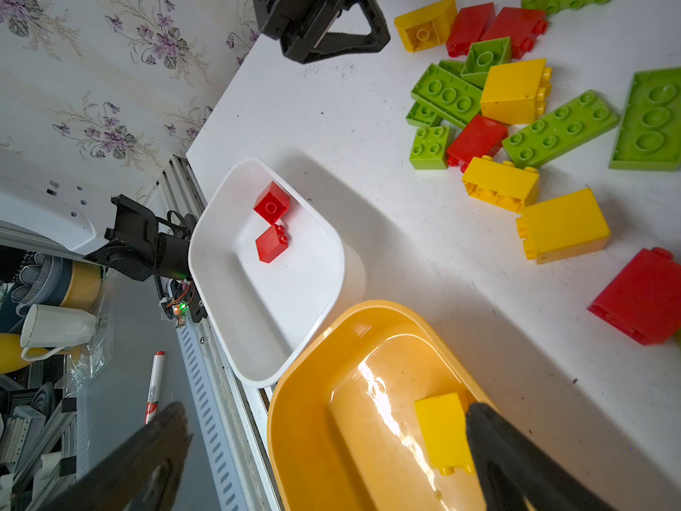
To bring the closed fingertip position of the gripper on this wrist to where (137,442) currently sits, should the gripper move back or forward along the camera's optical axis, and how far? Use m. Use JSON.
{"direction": "back", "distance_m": 0.024}

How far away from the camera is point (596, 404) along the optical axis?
18.8 cm

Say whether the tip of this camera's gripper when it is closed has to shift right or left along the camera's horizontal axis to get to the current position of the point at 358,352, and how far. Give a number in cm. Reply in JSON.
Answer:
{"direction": "right", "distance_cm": 2.2}

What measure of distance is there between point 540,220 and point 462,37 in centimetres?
19.8

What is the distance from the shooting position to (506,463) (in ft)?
0.25

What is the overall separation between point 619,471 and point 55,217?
19.62 inches

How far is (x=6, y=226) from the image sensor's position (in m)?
0.54

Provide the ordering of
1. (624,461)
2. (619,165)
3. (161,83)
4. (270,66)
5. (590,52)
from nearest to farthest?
1. (624,461)
2. (619,165)
3. (590,52)
4. (270,66)
5. (161,83)

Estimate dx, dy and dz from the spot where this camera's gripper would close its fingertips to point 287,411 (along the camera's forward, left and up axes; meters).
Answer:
(0.152, 0.040, -0.077)

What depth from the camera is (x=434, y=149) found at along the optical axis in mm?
268

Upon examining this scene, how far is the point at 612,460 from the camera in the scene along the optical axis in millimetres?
179

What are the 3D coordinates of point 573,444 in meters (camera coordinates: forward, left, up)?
(0.189, -0.146, -0.111)

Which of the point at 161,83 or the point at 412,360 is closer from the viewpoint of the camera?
the point at 412,360

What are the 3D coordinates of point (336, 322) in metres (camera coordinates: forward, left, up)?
(0.224, 0.004, -0.049)

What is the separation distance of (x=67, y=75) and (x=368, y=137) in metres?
0.57

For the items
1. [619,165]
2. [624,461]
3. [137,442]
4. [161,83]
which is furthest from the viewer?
[161,83]

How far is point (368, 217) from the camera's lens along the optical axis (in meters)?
0.31

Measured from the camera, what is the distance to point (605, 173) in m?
0.21

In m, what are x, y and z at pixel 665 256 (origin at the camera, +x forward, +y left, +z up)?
(0.166, -0.177, 0.000)

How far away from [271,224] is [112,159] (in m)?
0.49

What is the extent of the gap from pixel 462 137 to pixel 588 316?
0.16 m

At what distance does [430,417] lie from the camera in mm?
203

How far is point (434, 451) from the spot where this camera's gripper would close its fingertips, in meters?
0.14

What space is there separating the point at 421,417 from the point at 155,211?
67.4cm

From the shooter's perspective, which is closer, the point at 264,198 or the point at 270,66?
the point at 264,198

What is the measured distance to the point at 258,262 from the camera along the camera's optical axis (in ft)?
1.28

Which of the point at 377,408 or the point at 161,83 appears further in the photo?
the point at 161,83
